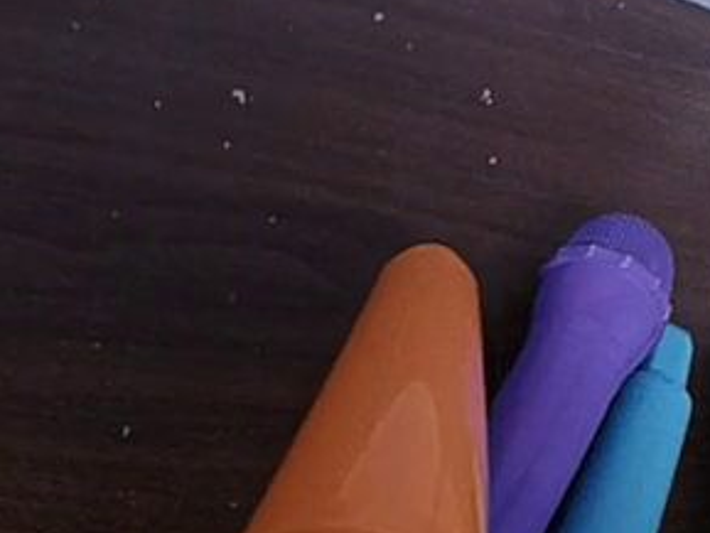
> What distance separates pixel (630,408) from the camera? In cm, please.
I'd say 26.7 cm.
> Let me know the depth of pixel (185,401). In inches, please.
Roughly 9.6 in from the viewpoint.
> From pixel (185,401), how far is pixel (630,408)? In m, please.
roughly 0.145 m
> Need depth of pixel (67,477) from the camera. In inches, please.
The depth is 8.7 in.
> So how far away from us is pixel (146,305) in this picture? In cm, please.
Around 25.4 cm.
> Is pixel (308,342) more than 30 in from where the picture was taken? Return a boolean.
False
